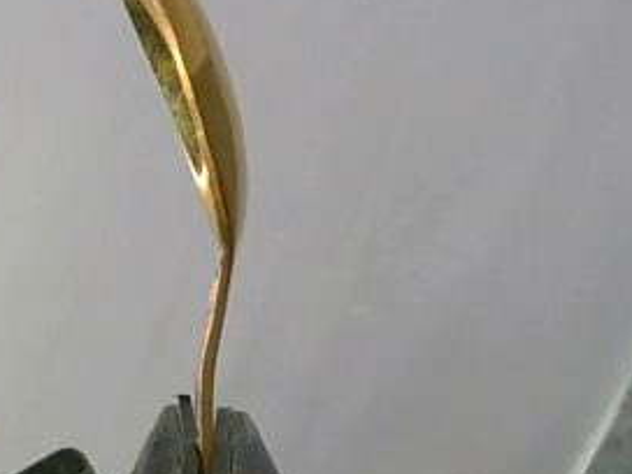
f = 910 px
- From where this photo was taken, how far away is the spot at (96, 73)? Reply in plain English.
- About 592 millimetres.
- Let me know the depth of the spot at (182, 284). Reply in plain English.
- It's about 622 millimetres away.
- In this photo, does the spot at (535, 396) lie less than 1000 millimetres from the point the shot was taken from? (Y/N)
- Y.
